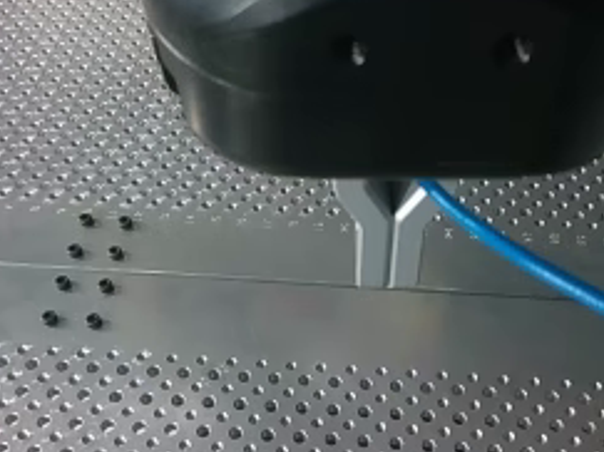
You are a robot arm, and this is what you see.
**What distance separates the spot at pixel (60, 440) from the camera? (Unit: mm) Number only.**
469

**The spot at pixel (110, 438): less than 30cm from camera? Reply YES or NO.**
NO.

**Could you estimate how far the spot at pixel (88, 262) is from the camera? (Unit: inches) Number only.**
22.1

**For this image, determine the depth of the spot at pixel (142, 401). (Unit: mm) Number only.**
489

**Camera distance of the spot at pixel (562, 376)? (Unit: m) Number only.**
0.493

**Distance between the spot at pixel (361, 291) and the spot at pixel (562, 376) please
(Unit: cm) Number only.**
14.8

